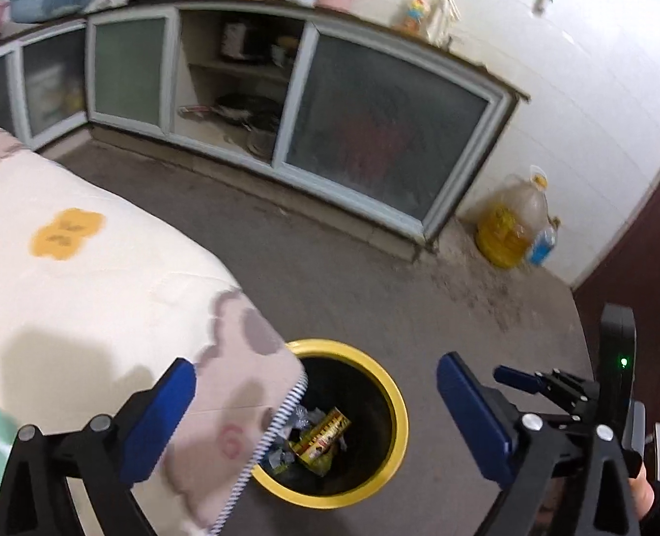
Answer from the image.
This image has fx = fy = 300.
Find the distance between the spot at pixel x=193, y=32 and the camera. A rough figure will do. about 0.81 m
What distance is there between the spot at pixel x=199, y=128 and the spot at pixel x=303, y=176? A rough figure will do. about 0.57 m
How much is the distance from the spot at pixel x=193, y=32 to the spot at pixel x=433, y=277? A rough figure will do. about 1.36 m
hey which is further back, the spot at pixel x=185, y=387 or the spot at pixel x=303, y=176 the spot at pixel x=303, y=176
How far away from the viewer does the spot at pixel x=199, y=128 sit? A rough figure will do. about 1.14 m
